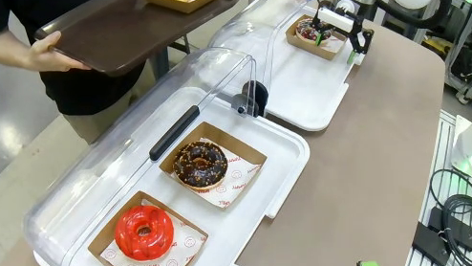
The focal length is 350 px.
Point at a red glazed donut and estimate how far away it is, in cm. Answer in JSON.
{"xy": [144, 229], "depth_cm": 52.1}
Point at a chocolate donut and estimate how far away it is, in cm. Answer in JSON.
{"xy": [202, 164], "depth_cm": 59.5}
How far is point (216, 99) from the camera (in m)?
0.672
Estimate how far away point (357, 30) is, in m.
0.665
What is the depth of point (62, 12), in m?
0.597
